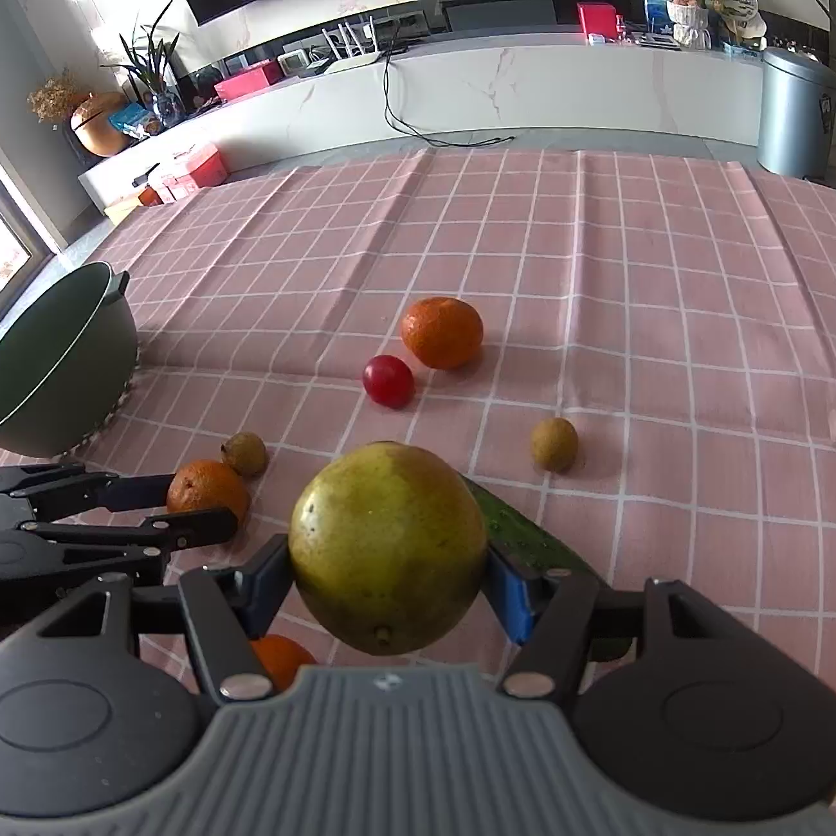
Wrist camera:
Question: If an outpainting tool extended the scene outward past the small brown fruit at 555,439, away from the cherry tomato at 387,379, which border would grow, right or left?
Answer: Right.

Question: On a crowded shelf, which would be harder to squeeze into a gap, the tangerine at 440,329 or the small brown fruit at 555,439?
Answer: The tangerine.

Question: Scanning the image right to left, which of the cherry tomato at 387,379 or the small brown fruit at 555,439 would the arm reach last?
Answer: The cherry tomato.

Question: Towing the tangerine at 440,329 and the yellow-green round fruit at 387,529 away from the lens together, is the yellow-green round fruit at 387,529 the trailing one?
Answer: Yes.

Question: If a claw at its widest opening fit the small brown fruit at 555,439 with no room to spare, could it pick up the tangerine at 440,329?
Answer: No.

